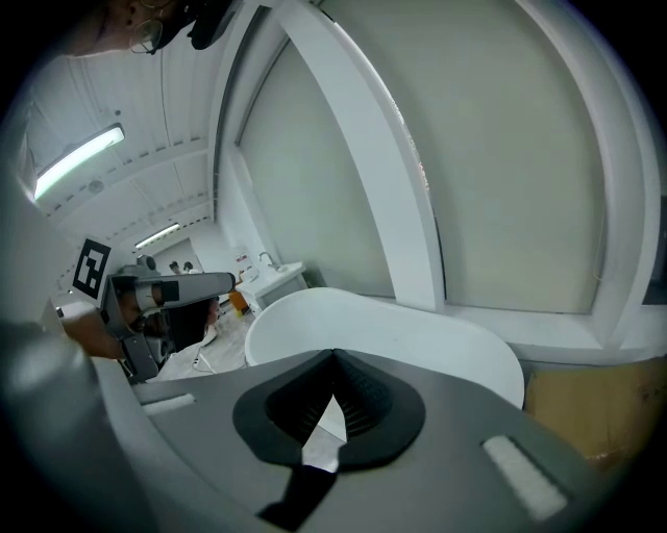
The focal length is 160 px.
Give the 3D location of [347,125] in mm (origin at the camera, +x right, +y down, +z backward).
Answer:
(63, -633, -547)

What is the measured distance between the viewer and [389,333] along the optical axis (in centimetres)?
85.3

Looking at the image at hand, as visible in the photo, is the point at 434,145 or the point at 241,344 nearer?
the point at 434,145

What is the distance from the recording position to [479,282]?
604 millimetres

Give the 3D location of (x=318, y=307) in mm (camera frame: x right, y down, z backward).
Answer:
(-110, 288, -1157)

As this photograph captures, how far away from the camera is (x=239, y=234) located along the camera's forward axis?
2692 millimetres

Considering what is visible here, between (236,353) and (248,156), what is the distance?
8.639 ft

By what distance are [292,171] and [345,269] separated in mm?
927

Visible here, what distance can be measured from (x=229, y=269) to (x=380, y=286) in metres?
5.413

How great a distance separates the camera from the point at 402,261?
2.260 feet

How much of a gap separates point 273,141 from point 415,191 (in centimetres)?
135.0

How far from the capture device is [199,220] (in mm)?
4300

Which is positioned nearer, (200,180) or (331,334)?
(331,334)

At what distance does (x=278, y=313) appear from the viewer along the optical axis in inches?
42.54

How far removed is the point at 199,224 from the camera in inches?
170.17

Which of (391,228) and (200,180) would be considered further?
(200,180)

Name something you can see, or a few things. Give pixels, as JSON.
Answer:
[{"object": "tube ceiling light", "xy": [78, 155]}]

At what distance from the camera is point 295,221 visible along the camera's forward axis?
144.7 cm
